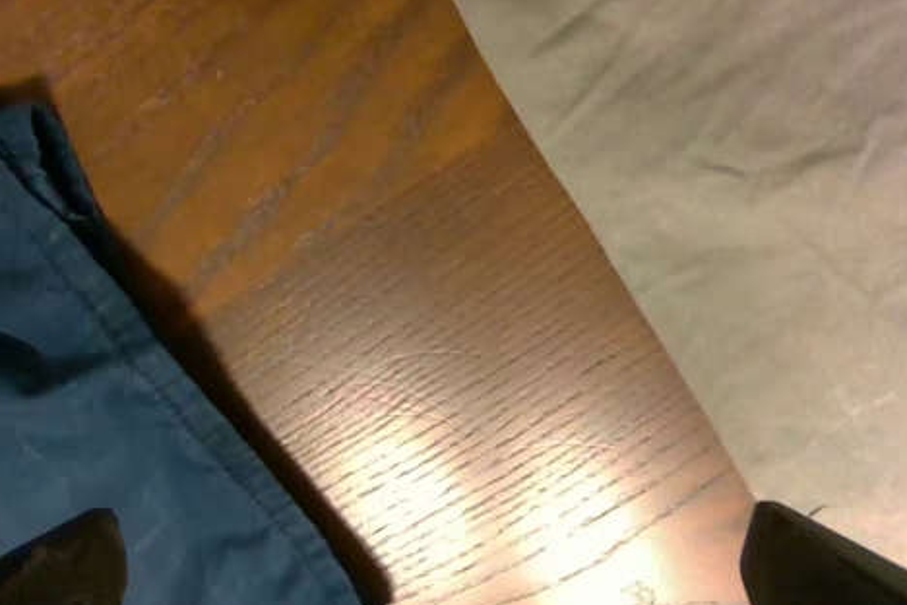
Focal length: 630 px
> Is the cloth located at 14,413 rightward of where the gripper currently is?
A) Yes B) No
B
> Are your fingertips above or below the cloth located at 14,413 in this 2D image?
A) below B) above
A
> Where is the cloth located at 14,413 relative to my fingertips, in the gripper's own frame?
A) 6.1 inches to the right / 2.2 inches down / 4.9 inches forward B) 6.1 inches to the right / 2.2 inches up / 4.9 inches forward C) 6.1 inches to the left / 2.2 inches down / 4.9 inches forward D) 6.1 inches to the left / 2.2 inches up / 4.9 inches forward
C
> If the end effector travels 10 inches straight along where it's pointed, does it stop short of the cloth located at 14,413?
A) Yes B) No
B
